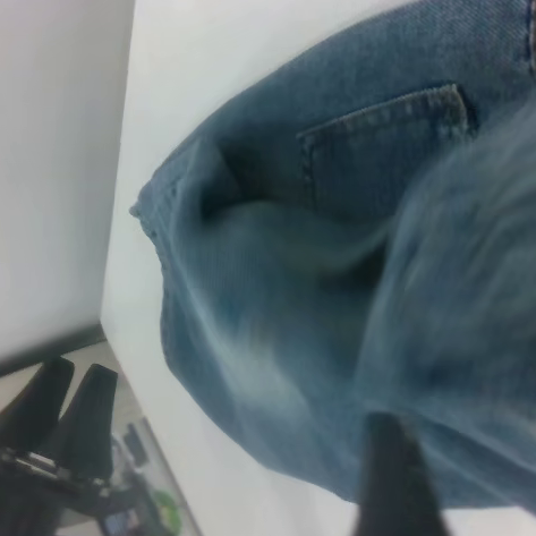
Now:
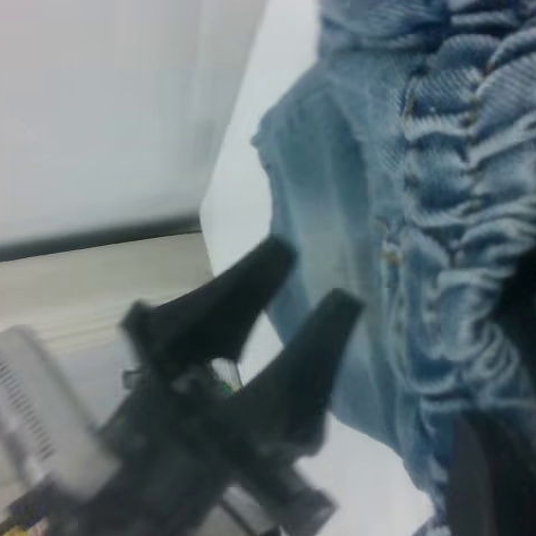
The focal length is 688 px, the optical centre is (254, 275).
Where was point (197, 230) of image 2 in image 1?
[103, 338]
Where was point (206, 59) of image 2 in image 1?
[72, 168]
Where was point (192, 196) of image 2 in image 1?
[87, 305]
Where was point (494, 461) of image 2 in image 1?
on the gripper
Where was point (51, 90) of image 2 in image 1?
out of view
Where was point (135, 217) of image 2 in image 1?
[33, 339]
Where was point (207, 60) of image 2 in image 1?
[73, 168]
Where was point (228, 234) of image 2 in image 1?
[130, 331]
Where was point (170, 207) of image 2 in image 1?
[68, 322]
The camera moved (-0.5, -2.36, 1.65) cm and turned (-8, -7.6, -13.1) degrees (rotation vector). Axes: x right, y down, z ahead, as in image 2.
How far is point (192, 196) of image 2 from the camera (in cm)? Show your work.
Match in image 1: (87, 305)
Lens distortion: small
Corrected for the turn = (87, 305) rotated by (8, 7.6, 13.1) degrees = (188, 182)
Shift in y = 182 − 196 = -14 px
Pixels from centre = 182 − 275 = -93 px
Depth = (focal length × move down − pixels from centre × move ahead) ÷ shift = (688 × (-2.36) − (-93) × 1.65) ÷ (-14) = (-1623.68 − (-153.45)) ÷ (-14) = -1470.23 ÷ (-14) = 105.0 cm
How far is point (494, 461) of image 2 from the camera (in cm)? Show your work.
Match in image 1: it moves with the camera, so can't triangulate
Depth by eye ≈ 10.3 cm
